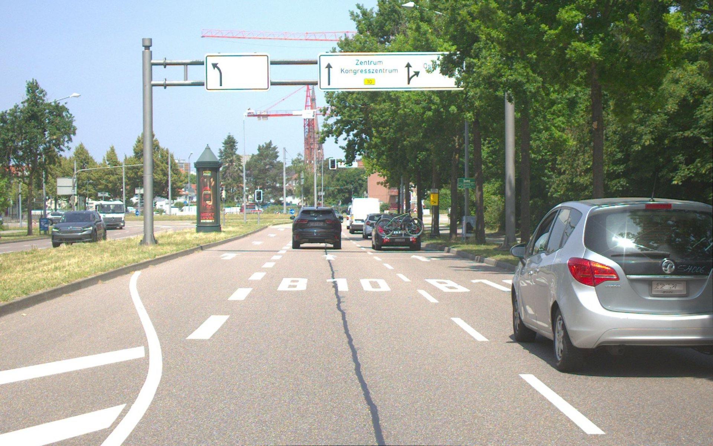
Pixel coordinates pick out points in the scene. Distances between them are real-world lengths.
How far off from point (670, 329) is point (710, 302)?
1.47ft

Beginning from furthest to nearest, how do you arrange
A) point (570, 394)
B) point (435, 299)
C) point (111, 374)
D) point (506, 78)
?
1. point (506, 78)
2. point (435, 299)
3. point (111, 374)
4. point (570, 394)

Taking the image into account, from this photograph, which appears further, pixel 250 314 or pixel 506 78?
pixel 506 78

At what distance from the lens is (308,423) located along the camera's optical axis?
8999 mm

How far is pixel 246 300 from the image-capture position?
806 inches

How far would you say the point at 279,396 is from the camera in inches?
406

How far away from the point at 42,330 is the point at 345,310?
4.88 meters

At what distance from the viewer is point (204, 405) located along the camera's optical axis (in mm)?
9782

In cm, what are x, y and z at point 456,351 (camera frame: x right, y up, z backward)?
(109, -140, -1351)

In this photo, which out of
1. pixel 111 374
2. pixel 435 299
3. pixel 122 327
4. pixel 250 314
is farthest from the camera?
pixel 435 299

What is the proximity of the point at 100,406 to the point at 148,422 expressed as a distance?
2.79 feet

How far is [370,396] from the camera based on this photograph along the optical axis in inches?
404

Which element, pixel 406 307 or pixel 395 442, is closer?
pixel 395 442

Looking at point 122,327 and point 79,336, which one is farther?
point 122,327

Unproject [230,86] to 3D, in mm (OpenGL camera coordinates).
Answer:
(-4205, 4452, -43150)

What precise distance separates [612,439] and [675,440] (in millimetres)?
416

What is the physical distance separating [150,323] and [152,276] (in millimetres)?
10580

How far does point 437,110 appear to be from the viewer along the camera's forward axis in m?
46.4

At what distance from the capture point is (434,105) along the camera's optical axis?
46.2 m

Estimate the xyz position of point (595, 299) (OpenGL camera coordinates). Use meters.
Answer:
(2.01, -0.67, -10.58)

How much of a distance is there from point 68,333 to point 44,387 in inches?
172

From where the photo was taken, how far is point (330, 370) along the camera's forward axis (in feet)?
38.9

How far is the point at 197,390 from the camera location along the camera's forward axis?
34.1 ft
